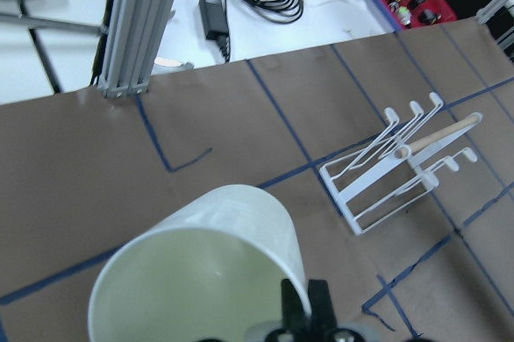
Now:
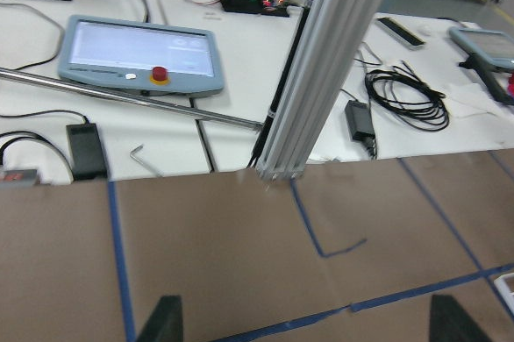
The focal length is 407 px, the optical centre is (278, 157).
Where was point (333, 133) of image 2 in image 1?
[187, 33]
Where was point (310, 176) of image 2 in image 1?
[157, 89]
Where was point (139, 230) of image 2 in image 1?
out of view
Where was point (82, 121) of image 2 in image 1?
out of view
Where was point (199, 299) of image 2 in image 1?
[52, 225]
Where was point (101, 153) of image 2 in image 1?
out of view
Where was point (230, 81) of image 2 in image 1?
out of view
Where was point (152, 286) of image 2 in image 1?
[1, 221]
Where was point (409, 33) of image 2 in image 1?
out of view
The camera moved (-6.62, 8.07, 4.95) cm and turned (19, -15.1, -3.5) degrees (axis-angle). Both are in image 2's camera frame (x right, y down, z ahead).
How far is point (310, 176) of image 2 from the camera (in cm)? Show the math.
In image 1: (157, 89)
Lens distortion: small
Corrected for the turn = (157, 89) rotated by (-19, 15.1, 3.5) degrees = (269, 222)
Parallax in y = 222 - 176 = 46 px
Pixels from centre = 222 - 157 = 65 px
Depth = (focal length * move down - pixels from centre * move ahead) / parallax = (407 * 8.07 - 65 * 4.95) / 46 = (3284.49 - 321.75) / 46 = 2962.74 / 46 = 64.4 cm
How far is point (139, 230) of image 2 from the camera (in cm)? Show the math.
In image 1: out of view, so can't triangulate
Estimated depth ~ 49.2 cm
